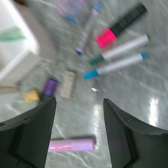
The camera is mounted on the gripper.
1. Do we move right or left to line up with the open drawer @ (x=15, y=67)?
left
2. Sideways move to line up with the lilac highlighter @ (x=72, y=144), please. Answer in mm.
20 mm left
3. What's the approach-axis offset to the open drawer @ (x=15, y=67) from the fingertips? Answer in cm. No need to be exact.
10 cm
